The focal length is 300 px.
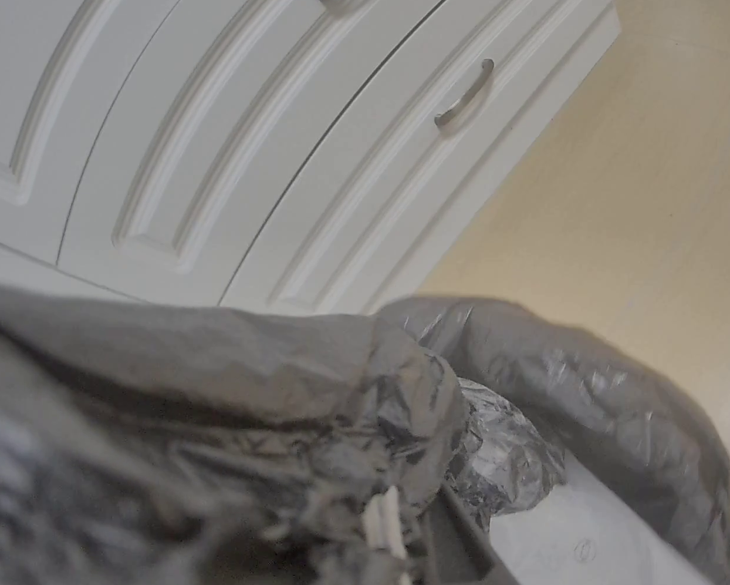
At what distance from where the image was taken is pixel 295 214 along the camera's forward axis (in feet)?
1.069

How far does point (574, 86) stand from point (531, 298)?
1.214ft

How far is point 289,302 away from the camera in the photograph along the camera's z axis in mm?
385

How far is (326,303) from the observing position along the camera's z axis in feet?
1.347

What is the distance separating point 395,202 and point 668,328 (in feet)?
1.121

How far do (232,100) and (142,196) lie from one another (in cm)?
12.0

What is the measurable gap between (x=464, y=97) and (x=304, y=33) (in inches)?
7.64

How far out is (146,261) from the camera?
0.278 m

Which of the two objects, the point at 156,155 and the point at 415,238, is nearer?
the point at 156,155

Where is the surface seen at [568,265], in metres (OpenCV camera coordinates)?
(0.250, -0.035, 0.326)

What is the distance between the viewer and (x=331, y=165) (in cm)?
31.1

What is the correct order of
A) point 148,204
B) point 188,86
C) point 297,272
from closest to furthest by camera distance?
1. point 188,86
2. point 148,204
3. point 297,272

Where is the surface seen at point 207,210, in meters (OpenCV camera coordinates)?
(-0.157, -0.082, 0.282)

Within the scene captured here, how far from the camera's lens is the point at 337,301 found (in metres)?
0.416

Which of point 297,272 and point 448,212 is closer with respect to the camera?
point 297,272

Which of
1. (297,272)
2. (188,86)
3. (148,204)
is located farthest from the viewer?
(297,272)

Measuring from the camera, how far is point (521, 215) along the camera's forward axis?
1.292 feet

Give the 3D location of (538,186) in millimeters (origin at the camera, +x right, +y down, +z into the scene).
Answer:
(248, -156, 388)

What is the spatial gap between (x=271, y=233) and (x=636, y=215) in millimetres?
428

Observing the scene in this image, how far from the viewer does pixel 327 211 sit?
1.112ft

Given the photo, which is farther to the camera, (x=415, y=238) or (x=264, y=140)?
(x=415, y=238)

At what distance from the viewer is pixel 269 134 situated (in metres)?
0.268

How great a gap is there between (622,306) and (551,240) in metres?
0.125
